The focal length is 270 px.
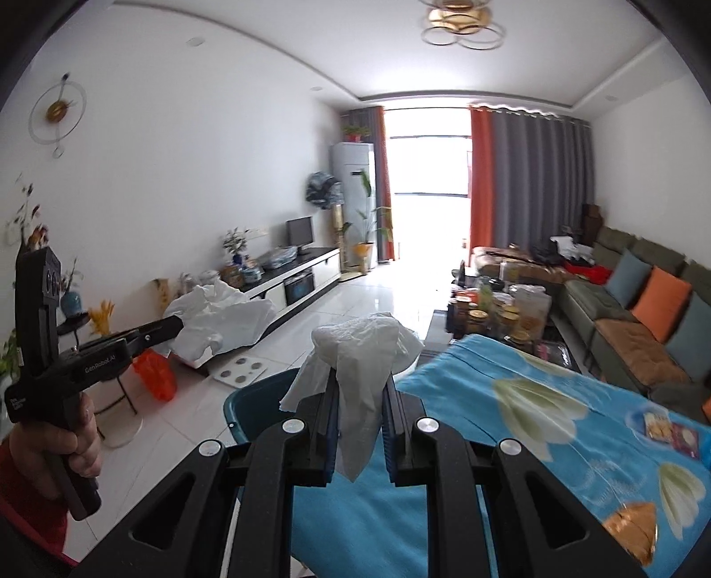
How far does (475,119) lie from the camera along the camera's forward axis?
2.73 metres

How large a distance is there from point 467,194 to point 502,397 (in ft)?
12.01

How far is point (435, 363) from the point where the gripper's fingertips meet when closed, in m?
0.32

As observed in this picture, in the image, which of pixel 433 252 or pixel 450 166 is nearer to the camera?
pixel 450 166

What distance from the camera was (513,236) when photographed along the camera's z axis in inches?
123.80

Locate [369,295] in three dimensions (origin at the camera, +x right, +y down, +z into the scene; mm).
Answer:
(124, -136, 2854)

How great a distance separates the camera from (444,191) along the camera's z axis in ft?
11.45

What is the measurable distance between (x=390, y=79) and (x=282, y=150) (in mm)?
1494

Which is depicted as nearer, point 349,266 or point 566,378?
point 566,378

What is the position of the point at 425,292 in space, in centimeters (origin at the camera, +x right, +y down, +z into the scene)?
(73.2, -17.3, 286.7)

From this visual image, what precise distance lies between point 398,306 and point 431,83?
8.741 feet

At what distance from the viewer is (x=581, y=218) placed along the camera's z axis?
8.318 feet

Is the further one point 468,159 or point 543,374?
point 468,159

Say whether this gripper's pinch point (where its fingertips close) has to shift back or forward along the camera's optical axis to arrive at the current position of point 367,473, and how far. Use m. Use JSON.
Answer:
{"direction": "forward", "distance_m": 0.117}

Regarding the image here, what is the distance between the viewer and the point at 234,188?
2005 millimetres

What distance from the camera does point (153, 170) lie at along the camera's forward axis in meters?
1.28

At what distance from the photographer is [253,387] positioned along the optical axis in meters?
0.47

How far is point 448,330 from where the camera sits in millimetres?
1220

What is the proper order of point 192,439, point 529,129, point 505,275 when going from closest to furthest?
1. point 192,439
2. point 505,275
3. point 529,129

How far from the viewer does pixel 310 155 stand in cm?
292.0

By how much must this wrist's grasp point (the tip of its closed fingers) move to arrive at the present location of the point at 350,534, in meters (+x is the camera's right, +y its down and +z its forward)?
(-0.007, 0.164, 0.052)

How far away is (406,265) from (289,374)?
3.48 m

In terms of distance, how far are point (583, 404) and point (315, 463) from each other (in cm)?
41.9

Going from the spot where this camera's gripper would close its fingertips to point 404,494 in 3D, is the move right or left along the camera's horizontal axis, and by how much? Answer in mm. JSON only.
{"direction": "right", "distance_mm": 45}

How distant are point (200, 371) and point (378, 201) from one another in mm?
3072

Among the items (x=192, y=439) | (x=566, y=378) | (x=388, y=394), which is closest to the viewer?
(x=388, y=394)

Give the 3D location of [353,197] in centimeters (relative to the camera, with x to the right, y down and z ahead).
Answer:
(-5.8, -142.1, 329.2)
